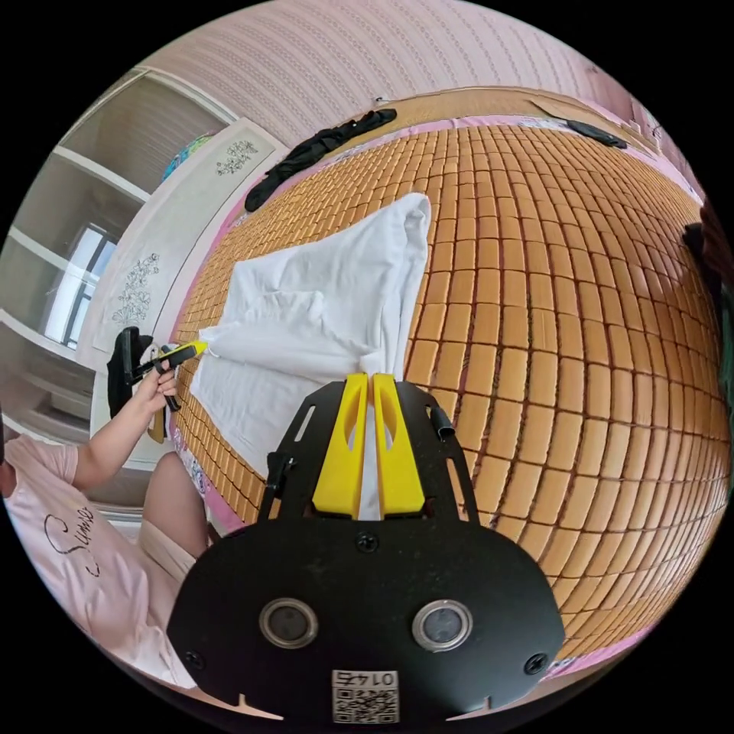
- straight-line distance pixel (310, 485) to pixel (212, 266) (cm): 102
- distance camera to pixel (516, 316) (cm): 14
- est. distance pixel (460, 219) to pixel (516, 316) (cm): 13
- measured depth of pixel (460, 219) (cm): 18
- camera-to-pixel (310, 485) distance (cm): 6
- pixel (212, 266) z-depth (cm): 69
